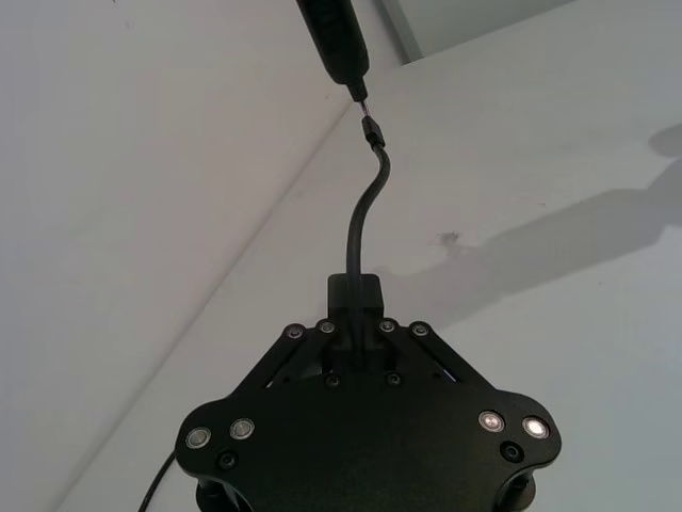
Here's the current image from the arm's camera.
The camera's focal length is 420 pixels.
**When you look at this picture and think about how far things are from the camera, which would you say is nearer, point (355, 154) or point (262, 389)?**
Point (262, 389).

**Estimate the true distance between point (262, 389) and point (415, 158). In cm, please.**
47.4 centimetres.

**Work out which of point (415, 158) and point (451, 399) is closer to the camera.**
Point (451, 399).

